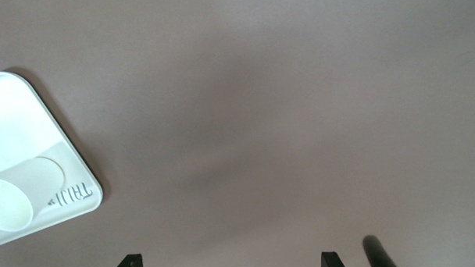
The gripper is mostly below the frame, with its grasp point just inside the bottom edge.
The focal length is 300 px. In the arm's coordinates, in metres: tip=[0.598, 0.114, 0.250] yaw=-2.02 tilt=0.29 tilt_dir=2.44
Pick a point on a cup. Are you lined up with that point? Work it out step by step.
Cup: pixel (28, 184)
Spot straight below the gripper: (255, 118)
Error right in the picture ≈ -0.279 m
Error up in the picture ≈ -0.067 m
Picture right, in the arm's axes = (cos(yaw), sin(yaw)) = (cos(-2.02), sin(-2.02)) = (-0.434, -0.901)
Picture up, in the arm's axes = (-sin(yaw), cos(yaw)) = (0.901, -0.434)
Move = error right × picture right + error up × picture up = -0.279 × (-0.434, -0.901) + (-0.067) × (0.901, -0.434) = (0.061, 0.280) m
Target = tip + move = (0.598, 0.114) + (0.061, 0.280) = (0.659, 0.394) m
Length of the move = √(0.061² + 0.280²) = 0.287 m
Lined up (within 0.02 m)? 0.287 ≥ 0.02, so no
